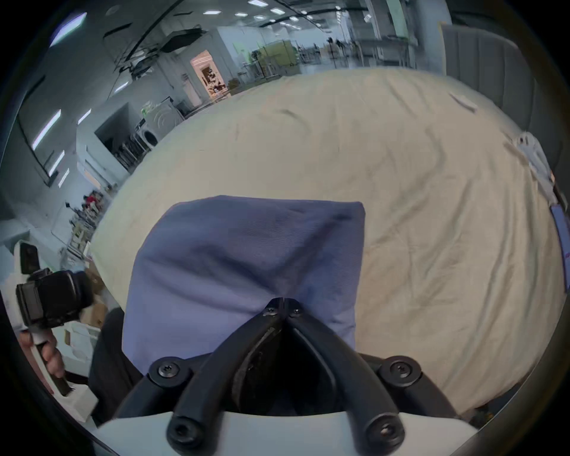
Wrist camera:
Find the distance between the spot at pixel (155, 305) and the camera.
[a] 125 millimetres [b] 188 millimetres [c] 281 millimetres [d] 84 millimetres
-> [a] 125 millimetres
I'm wondering how far the spot at pixel (418, 246) is from the spot at pixel (155, 305).
[a] 816 millimetres [b] 446 millimetres [c] 243 millimetres
-> [c] 243 millimetres
ok so the spot at pixel (265, 159) and the spot at pixel (418, 246), which one is further away from the camera in this shot
[a] the spot at pixel (265, 159) [b] the spot at pixel (418, 246)
-> [a] the spot at pixel (265, 159)
